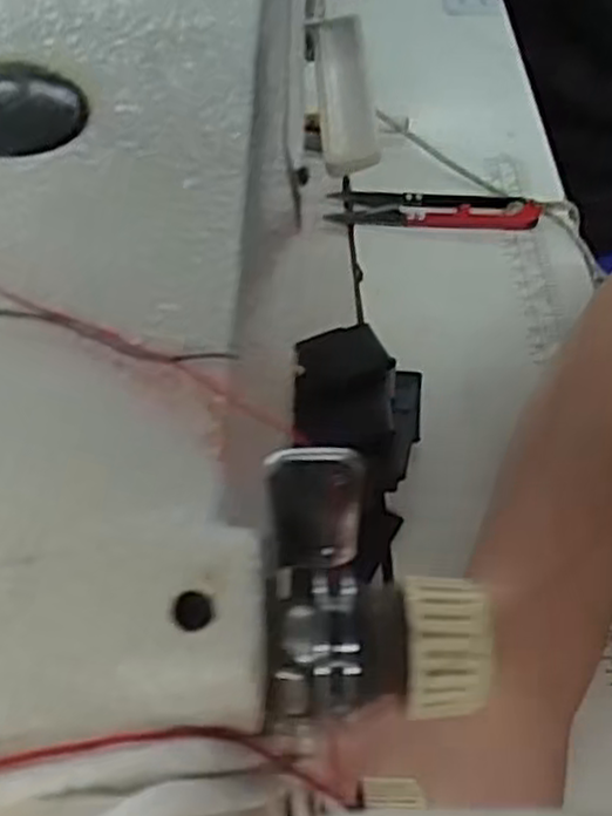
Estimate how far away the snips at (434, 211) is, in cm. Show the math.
Edges: (328, 212), (539, 218)
Physical size ~ 10.2 cm
Size in pixels = sqrt((539 - 328)**2 + (218 - 212)**2) = 211 px
Focal length ~ 880 px
Distance from the camera = focal length * physical size / size in pixels = 880 * 10.2 / 211 = 42.5 cm
